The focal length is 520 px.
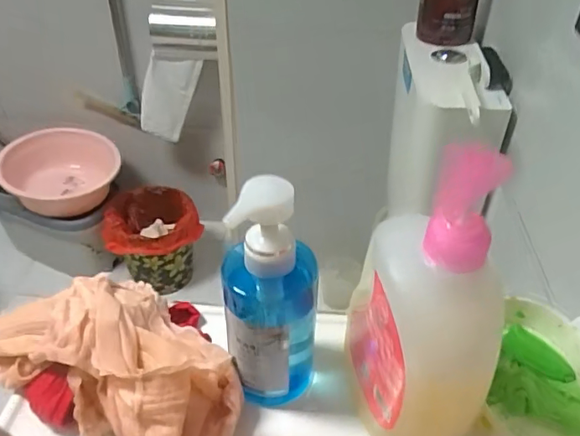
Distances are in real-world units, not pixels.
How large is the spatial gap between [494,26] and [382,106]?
32.20 inches

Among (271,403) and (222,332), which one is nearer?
(271,403)

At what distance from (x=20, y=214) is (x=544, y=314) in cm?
165.7

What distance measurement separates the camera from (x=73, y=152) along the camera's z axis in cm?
172.7

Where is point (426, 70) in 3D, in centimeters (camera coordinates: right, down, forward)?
(22.2, -24.1, 83.6)

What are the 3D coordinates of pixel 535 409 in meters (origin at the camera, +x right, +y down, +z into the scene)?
(0.196, 0.152, 0.410)

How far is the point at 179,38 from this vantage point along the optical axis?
4.857ft

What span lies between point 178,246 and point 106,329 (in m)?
1.208

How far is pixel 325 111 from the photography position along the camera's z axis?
5.630 feet

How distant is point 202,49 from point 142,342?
125.3cm

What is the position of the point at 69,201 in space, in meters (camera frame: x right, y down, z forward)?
(-0.673, -0.050, 1.599)

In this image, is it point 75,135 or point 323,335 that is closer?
point 323,335

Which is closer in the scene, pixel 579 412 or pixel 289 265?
pixel 289 265

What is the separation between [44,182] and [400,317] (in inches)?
66.78

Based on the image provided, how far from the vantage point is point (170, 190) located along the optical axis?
1701 mm

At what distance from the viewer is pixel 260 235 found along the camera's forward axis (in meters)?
0.348

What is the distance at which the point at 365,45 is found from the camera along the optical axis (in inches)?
56.72

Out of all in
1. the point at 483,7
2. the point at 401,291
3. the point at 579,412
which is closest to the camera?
the point at 401,291

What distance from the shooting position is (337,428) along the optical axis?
40.5 centimetres

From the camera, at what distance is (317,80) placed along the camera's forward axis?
159.5cm

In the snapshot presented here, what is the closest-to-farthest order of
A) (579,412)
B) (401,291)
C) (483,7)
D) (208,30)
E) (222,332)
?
(401,291) < (579,412) < (222,332) < (483,7) < (208,30)

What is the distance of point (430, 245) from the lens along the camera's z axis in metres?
0.291

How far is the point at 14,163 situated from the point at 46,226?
250 millimetres
